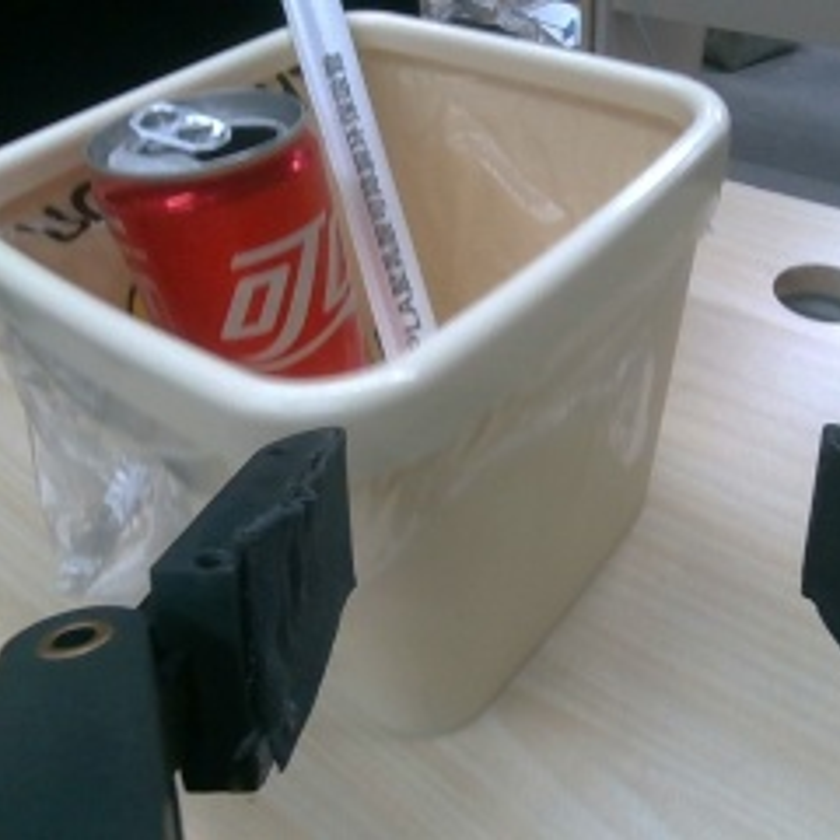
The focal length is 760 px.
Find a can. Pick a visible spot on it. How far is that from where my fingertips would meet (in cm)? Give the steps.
Where the fingertips would meet: at (569, 464), depth ≈ 11.2 cm
Can: at (208, 166), depth ≈ 17.5 cm
Ahead = object depth - fingertip depth = 17.5 - 11.2 = 6.3 cm
Right of the fingertips ≈ -7.8 cm
Down from the fingertips ≈ -6.5 cm
Total distance = √(ahead² + right² + down²) = √(6.3² + (-7.8)² + (-6.5)²) = 11.9 cm
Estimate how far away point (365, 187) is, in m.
0.238
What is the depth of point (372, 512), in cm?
14.0
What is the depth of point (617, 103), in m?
0.217
